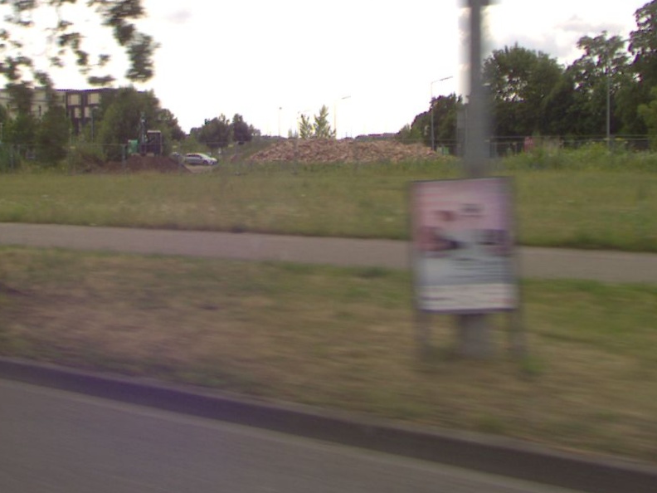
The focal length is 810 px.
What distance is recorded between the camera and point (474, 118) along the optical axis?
5.66 metres

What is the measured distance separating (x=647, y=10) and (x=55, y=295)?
74468 millimetres

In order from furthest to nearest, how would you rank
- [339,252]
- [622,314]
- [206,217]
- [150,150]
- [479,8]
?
[150,150] → [206,217] → [339,252] → [622,314] → [479,8]

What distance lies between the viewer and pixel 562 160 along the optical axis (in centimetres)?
5113

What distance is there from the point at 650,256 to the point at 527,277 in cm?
291

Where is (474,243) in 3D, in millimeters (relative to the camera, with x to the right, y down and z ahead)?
(965, -30, 5711)

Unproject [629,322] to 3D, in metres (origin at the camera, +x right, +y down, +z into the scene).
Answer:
(2.50, 0.59, 7.34)

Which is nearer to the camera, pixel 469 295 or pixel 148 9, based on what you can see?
pixel 469 295

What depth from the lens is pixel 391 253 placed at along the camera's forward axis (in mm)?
11518

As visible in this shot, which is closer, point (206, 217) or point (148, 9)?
point (148, 9)

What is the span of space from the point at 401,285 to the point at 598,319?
2.19 meters

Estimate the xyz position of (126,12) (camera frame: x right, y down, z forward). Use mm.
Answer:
(-2634, -2929, 10180)

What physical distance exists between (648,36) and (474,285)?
73.9m

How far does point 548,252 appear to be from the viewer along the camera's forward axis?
1155 cm

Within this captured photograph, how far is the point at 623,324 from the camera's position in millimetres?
7213

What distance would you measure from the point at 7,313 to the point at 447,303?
3.93 meters

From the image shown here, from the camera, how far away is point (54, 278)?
31.0 ft

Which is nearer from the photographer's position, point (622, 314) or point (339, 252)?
point (622, 314)

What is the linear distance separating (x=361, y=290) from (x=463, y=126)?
3.16 metres

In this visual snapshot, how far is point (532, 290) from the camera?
28.3 ft

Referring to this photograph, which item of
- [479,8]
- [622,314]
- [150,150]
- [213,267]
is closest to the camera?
[479,8]

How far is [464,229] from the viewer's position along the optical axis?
575 centimetres

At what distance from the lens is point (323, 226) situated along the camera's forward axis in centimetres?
1380
